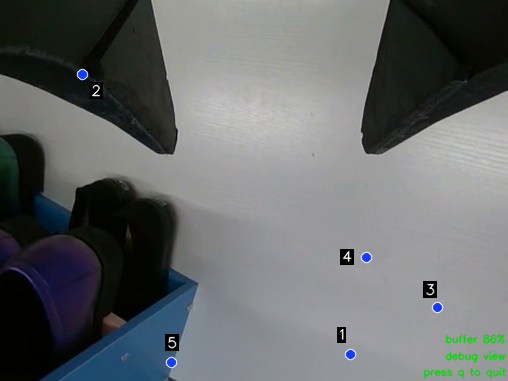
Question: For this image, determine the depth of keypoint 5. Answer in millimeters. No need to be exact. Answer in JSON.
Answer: {"estimate_mm": 567}

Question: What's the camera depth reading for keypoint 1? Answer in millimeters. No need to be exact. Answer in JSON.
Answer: {"estimate_mm": 486}

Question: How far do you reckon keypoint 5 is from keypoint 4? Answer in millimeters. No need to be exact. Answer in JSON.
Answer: {"estimate_mm": 304}

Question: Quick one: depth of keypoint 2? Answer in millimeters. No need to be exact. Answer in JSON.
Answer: {"estimate_mm": 76}

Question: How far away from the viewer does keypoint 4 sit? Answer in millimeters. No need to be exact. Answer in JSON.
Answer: {"estimate_mm": 460}

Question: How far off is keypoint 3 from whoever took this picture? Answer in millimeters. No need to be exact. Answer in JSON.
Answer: {"estimate_mm": 439}

